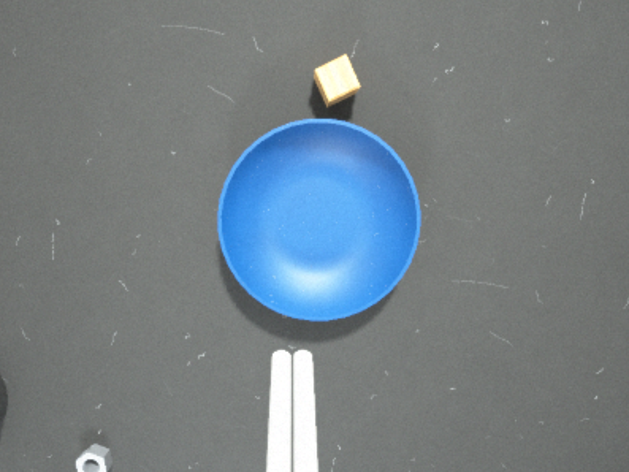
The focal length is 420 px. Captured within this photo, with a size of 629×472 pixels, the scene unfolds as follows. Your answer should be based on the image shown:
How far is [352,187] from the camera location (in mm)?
359

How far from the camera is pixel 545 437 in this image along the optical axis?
40.0 cm

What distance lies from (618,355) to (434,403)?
17.1cm

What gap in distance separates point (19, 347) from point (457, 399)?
1.319 feet

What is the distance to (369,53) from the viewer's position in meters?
0.349

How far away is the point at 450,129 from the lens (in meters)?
0.360

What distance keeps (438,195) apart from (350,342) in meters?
0.151

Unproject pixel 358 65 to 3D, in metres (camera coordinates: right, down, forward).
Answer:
(0.036, -0.140, 0.350)

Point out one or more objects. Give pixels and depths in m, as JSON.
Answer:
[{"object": "cube", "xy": [336, 81], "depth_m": 0.326}, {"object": "bowl", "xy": [319, 219], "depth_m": 0.361}, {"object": "nut", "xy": [92, 469], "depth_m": 0.379}]

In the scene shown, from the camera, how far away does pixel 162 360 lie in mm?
375

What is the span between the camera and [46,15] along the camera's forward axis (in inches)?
13.16

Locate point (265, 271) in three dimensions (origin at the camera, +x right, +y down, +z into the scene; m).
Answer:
(-0.042, 0.030, 0.353)

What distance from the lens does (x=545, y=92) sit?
36.0 centimetres

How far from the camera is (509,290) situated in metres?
0.380

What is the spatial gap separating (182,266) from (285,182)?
0.384 ft
